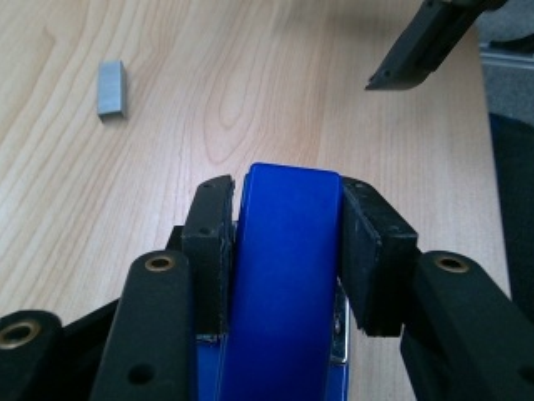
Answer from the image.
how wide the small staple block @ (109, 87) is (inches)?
~0.6 in
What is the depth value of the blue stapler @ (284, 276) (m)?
~0.085 m
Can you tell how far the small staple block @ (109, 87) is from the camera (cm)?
~18.8 cm
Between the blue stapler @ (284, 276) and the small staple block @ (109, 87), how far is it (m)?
~0.151 m
